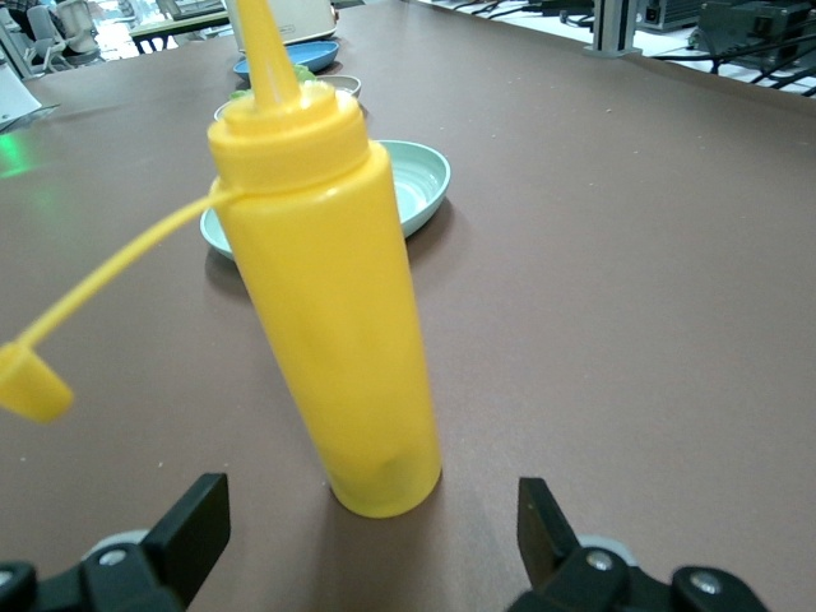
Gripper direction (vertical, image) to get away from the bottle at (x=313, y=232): down.
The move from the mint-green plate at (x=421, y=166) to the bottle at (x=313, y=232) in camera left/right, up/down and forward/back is 1.2 inches left, 4.1 inches down and 12.2 inches back.
